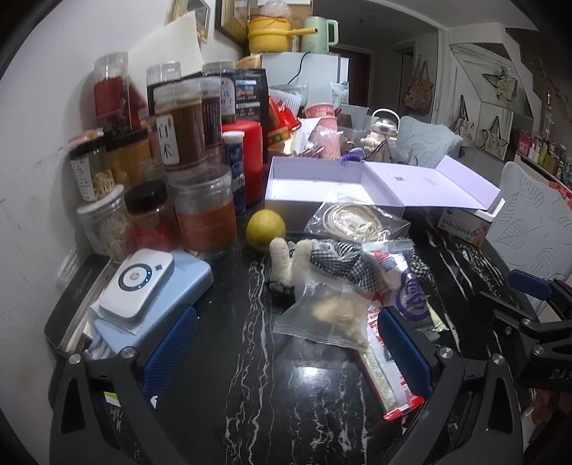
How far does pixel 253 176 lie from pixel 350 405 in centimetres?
36.8

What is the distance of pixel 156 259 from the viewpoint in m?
0.219

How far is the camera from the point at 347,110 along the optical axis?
2.137 feet

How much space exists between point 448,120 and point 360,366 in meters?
2.322

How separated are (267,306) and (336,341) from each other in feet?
0.300

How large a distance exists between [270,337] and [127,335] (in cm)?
14.4

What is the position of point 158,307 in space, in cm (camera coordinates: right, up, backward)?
(-12.8, -6.6, -18.9)

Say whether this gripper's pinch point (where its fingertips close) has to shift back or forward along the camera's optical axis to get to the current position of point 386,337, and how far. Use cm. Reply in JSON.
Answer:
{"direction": "back", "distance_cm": 3.5}

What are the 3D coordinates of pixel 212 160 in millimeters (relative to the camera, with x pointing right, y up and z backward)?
(-105, 119, -293)

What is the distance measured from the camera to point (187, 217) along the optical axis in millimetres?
252

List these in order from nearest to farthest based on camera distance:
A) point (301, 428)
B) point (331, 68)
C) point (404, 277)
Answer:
1. point (301, 428)
2. point (404, 277)
3. point (331, 68)

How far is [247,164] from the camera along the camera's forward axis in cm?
35.6

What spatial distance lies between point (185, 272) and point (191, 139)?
0.506ft

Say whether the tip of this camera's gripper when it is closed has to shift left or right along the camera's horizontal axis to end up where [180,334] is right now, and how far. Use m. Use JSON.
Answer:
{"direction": "left", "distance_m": 0.048}

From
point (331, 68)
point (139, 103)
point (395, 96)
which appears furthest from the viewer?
point (395, 96)

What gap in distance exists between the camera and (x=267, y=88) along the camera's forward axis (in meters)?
0.412

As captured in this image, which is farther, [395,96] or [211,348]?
[395,96]

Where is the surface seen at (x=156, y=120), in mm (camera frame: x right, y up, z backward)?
(-149, 141, -194)

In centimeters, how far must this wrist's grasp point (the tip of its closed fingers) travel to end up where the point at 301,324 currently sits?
5.7

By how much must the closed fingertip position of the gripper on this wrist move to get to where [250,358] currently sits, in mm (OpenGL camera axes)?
(-33, -76, -56)

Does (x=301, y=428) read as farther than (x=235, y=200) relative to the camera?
No

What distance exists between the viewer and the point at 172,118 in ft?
0.625

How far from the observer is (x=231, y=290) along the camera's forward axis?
0.830 feet

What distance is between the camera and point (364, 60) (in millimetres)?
2670

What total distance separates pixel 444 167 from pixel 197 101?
1.911 feet

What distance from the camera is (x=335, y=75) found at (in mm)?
881

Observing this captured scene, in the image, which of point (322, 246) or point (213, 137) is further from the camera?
point (213, 137)
